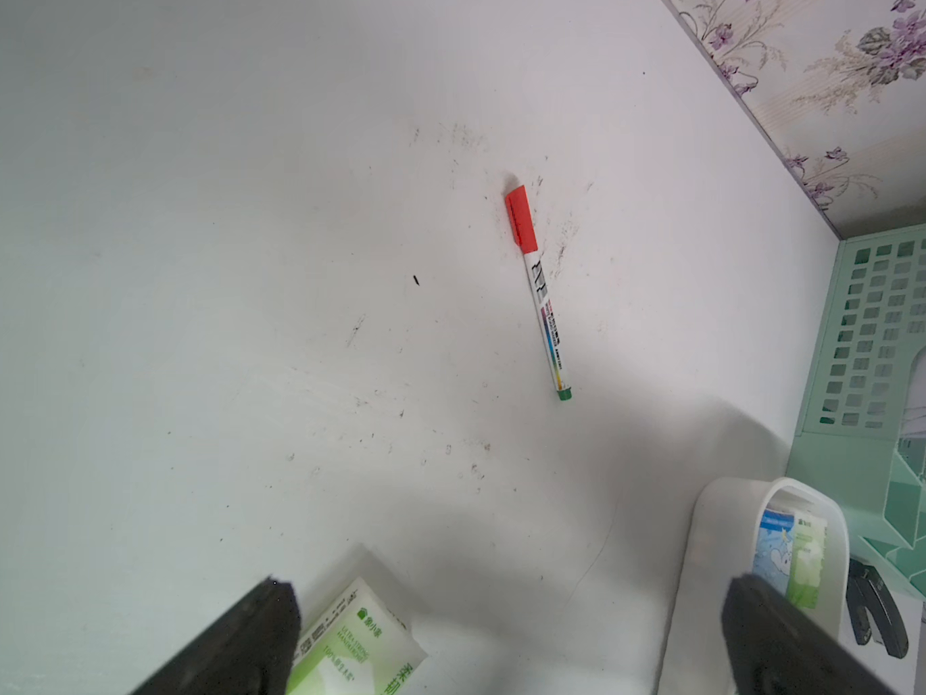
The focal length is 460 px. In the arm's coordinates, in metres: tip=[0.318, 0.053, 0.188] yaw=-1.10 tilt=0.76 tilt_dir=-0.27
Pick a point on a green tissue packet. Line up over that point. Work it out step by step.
Green tissue packet: pixel (344, 672)
Where the gripper would land: (334, 460)
Offset right in the picture ≈ 0.002 m
Offset up in the picture ≈ -0.094 m
Picture right, in the arm's axes = (cos(yaw), sin(yaw)) = (cos(-1.10), sin(-1.10)) = (0.454, -0.891)
Picture up, in the arm's axes = (-sin(yaw), cos(yaw)) = (0.891, 0.454)
Move = offset right * picture right + offset up * picture up = 0.002 * (0.454, -0.891) + (-0.094) * (0.891, 0.454) = (-0.083, -0.044) m
Target = tip + move = (0.318, 0.053) + (-0.083, -0.044) = (0.235, 0.009) m
Length of the move = sqrt((-0.083)^2 + (-0.044)^2) = 0.094 m
Lined up before the move (within 0.02 m)? 0.094 >= 0.02, so no
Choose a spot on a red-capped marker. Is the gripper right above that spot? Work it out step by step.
Red-capped marker: pixel (538, 292)
Where the gripper would land: (334, 460)
Offset right in the picture ≈ 0.130 m
Offset up in the picture ≈ 0.097 m
Picture right, in the arm's axes = (cos(yaw), sin(yaw)) = (cos(-1.10), sin(-1.10)) = (0.454, -0.891)
Picture up, in the arm's axes = (-sin(yaw), cos(yaw)) = (0.891, 0.454)
Move = offset right * picture right + offset up * picture up = 0.130 * (0.454, -0.891) + 0.097 * (0.891, 0.454) = (0.145, -0.072) m
Target = tip + move = (0.318, 0.053) + (0.145, -0.072) = (0.463, -0.019) m
Length of the move = sqrt(0.145^2 + (-0.072)^2) = 0.162 m
Lined up (within 0.02 m)? 0.162 >= 0.02, so no
